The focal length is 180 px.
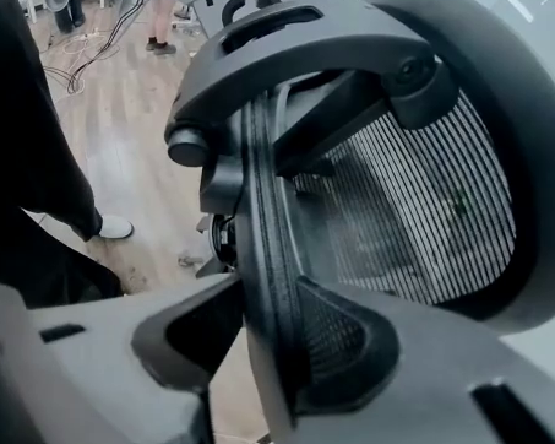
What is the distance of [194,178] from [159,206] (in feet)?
0.912

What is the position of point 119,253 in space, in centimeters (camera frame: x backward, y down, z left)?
(-82.3, 19.9, 83.2)

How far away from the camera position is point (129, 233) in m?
0.871

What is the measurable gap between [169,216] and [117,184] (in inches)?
15.47

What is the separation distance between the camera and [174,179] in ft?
3.454

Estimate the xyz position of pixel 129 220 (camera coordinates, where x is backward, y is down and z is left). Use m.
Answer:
(-0.887, 0.020, 0.828)

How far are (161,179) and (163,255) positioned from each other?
463 mm

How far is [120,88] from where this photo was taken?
39.26 inches

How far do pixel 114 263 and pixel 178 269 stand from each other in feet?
1.142

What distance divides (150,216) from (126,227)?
145 mm

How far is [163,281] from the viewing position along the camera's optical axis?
889mm

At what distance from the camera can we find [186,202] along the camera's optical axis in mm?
1045

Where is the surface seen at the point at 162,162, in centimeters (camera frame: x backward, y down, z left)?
(-104.7, -36.2, 75.5)

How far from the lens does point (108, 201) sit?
33.40 inches

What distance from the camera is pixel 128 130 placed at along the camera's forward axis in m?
0.978

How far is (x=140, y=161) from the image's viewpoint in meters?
0.982

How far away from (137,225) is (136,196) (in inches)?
6.80

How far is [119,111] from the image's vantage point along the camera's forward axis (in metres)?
0.969
